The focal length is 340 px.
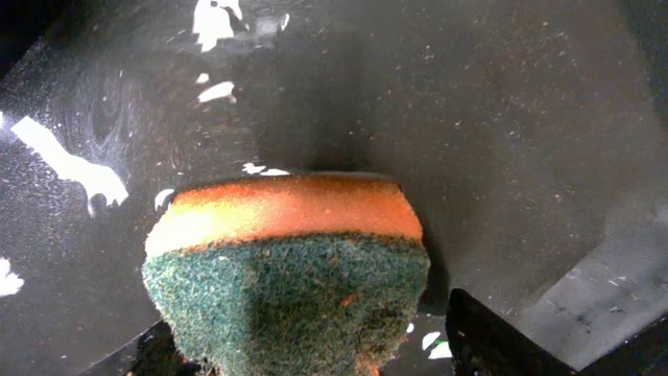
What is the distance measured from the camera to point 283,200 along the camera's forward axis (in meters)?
0.07

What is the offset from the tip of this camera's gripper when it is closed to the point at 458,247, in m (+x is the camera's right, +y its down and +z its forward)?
(0.037, -0.017, 0.002)

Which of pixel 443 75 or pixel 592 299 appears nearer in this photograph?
pixel 443 75

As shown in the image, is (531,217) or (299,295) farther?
(531,217)

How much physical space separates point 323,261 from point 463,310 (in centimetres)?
4.3

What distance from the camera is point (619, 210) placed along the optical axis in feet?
0.32

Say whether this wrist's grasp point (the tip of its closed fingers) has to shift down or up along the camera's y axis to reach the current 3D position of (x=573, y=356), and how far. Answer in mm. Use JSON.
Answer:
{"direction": "down", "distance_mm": 23}

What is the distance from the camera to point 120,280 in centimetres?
9.3

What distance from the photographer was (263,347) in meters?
0.07

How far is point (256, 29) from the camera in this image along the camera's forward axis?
0.08 m

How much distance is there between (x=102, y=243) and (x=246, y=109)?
0.175 feet

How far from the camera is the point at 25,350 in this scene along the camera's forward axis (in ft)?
0.32

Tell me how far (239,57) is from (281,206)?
3.6 centimetres

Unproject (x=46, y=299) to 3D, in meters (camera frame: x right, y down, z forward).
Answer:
(-0.080, 0.031, 0.093)

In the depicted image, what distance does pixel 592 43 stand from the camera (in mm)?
83

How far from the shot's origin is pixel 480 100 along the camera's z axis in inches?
3.35

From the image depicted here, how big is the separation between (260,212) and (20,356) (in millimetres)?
92

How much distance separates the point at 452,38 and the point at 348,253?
5.6 centimetres

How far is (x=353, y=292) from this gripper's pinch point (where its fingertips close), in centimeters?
2.9

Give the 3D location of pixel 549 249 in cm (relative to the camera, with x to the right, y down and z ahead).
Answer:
(6.4, 1.8, 10.0)

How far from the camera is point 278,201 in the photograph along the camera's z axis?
0.07 m

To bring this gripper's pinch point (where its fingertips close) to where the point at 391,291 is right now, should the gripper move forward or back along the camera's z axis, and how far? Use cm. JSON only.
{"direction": "back", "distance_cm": 2.4}

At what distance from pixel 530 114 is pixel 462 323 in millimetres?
56

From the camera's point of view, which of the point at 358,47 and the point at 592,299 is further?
the point at 592,299

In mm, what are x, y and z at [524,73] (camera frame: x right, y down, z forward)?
(47, -29, 84)
